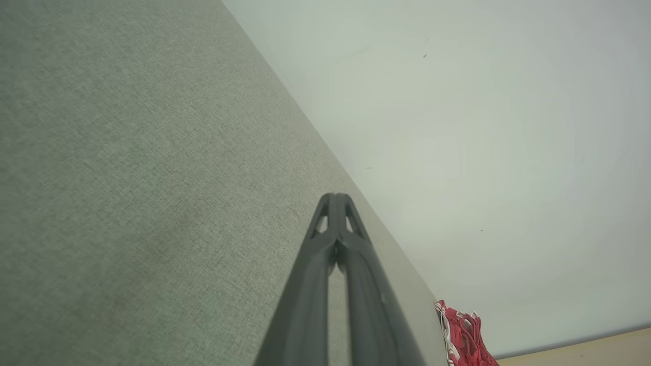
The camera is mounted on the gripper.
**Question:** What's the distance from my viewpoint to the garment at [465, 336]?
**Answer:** 568 millimeters

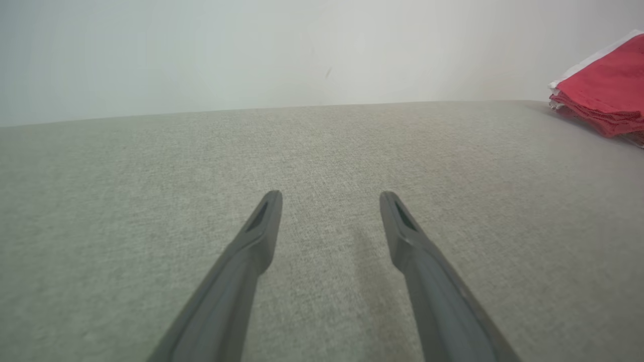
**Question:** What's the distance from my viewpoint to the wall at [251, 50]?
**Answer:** 398 millimeters

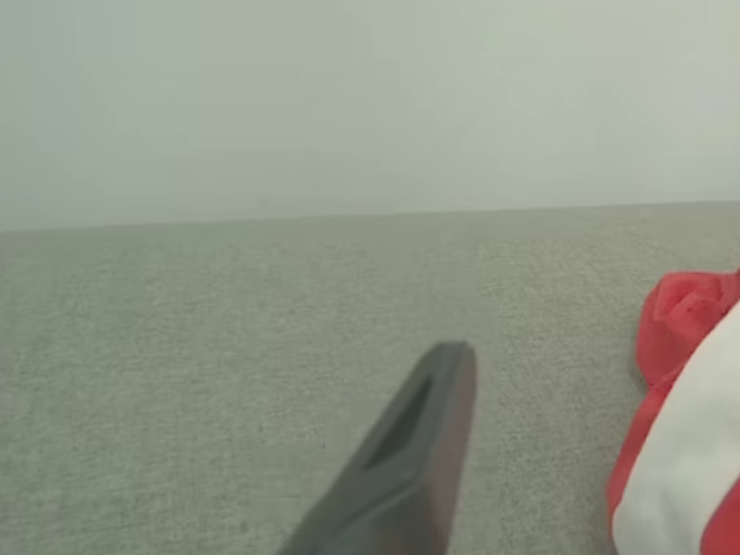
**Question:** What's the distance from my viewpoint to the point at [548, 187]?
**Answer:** 627 millimeters

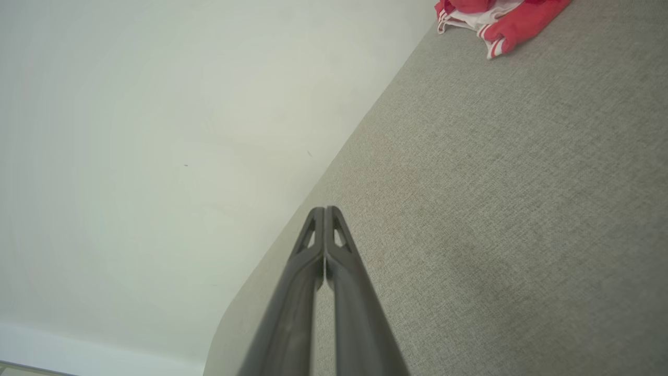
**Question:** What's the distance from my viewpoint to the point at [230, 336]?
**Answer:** 526 millimeters

